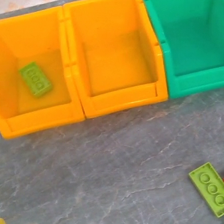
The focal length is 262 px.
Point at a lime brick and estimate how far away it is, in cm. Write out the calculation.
Pixel: (36, 78)
Edges: (26, 85), (44, 73)
Size in the image = √((44 − 26)² + (85 − 73)²) = 22 px
Actual size ≈ 3.3 cm
Distance from the camera = focal length × actual size ÷ size in the image = 262 × 3.3 ÷ 22 = 39.3 cm
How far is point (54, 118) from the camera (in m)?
0.363
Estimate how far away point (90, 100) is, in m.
0.356
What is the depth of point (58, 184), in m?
0.361
